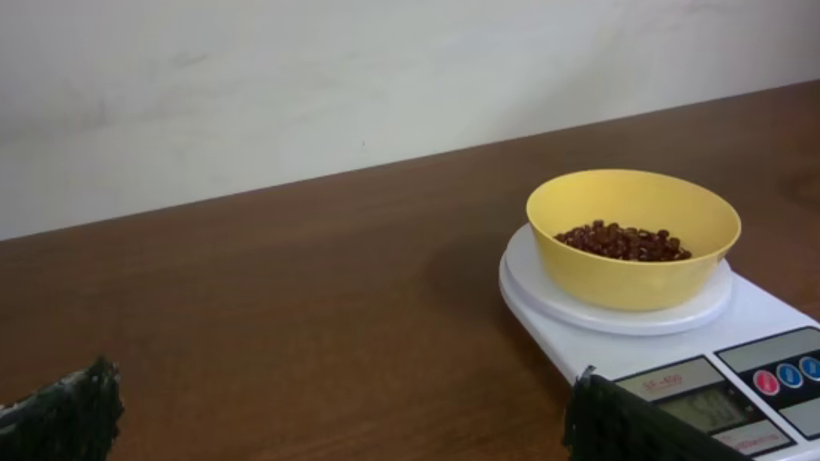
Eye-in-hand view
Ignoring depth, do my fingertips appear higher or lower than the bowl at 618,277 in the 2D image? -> lower
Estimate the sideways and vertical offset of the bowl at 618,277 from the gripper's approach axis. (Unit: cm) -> right by 15.2 centimeters and down by 7.4 centimeters
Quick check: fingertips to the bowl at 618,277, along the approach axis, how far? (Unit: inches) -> 6.3 inches
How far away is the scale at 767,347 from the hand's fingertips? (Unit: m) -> 0.305 meters
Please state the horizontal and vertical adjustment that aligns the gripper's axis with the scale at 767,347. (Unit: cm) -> right by 24.2 centimeters and down by 11.3 centimeters
